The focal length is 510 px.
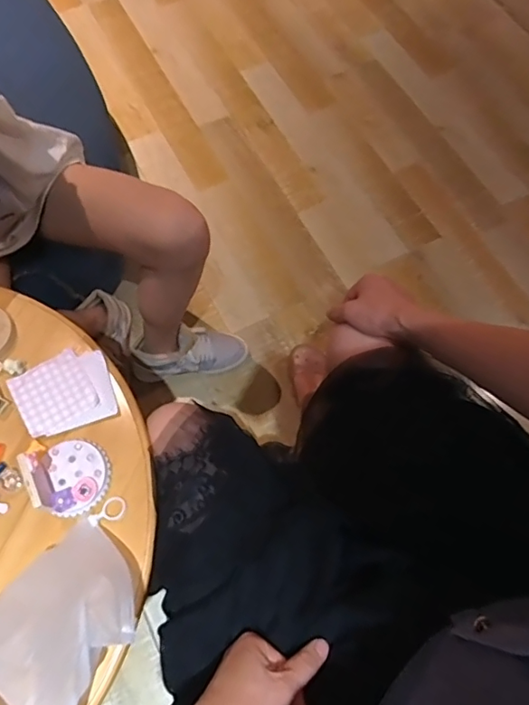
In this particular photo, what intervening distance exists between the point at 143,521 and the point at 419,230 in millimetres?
995

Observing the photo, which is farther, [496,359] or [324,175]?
[324,175]

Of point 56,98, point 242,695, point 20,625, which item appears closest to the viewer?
point 242,695

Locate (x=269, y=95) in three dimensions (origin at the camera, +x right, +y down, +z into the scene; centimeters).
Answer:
(1.4, -68.7, 133.8)

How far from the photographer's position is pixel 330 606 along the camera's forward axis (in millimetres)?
461

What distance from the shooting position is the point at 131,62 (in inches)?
54.21

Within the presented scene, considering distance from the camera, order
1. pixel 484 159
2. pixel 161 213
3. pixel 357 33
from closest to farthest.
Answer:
pixel 161 213, pixel 484 159, pixel 357 33

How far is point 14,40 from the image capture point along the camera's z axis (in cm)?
103.4

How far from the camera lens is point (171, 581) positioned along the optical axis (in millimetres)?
507

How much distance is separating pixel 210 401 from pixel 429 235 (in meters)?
0.668

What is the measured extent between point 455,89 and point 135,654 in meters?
1.495

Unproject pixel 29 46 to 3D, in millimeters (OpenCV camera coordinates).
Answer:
(-495, -644, 1049)

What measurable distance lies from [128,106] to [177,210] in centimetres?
80.7

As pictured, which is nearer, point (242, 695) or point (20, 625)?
point (242, 695)

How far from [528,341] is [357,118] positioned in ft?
3.483

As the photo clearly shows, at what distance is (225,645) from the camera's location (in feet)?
1.509

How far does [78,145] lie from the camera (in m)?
0.870

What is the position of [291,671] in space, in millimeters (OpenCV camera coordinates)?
(22, 259, 418)

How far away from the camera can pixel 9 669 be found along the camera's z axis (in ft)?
1.416

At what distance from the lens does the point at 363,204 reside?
126.0cm

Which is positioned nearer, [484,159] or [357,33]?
[484,159]

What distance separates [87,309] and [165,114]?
655 mm

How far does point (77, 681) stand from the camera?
0.411 metres
